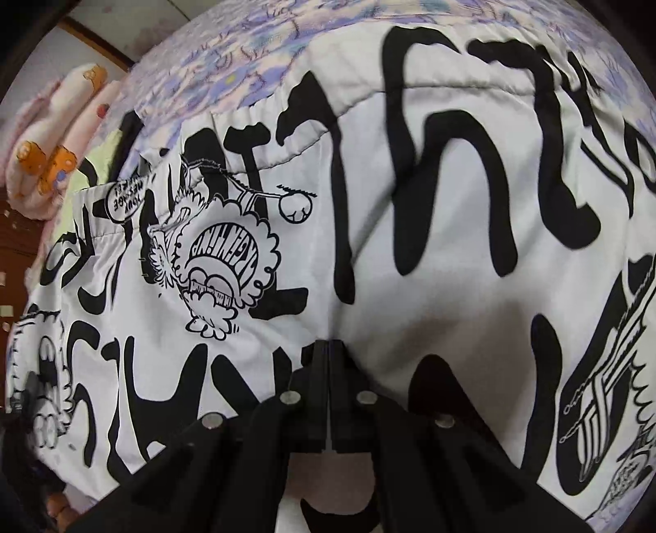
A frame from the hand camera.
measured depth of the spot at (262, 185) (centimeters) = 13.1
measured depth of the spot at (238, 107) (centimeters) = 15.4
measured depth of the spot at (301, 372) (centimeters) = 9.7
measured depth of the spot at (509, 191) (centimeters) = 8.9
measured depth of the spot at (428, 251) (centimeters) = 10.1
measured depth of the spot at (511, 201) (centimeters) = 8.8
